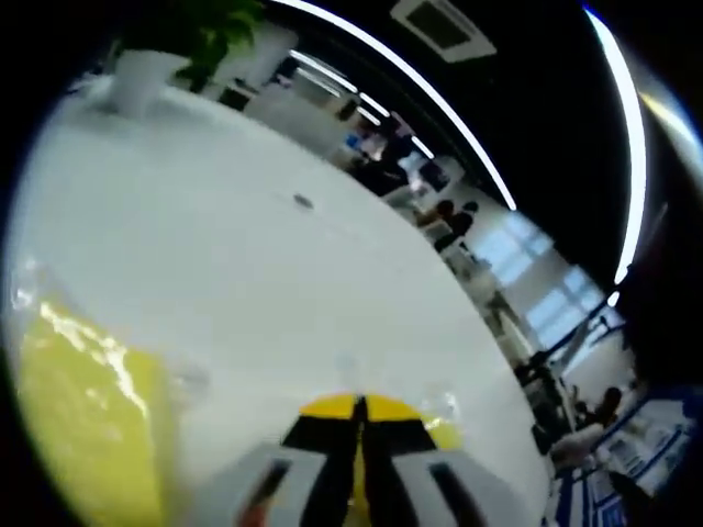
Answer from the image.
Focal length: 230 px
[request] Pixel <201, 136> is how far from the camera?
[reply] 254mm
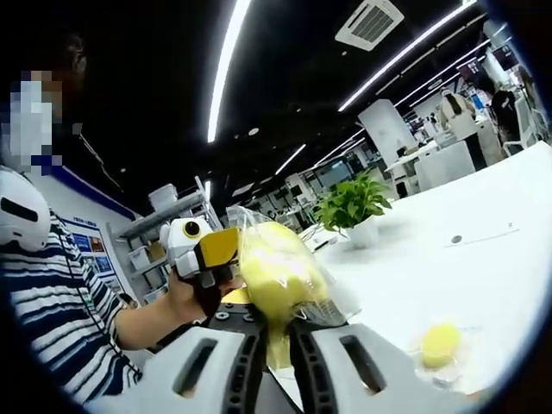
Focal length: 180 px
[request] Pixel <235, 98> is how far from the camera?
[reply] 2258mm
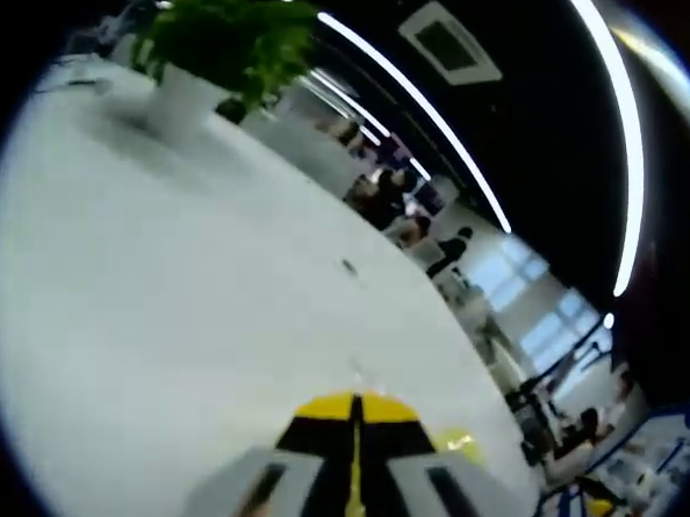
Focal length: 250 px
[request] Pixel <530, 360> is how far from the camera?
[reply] 2972mm
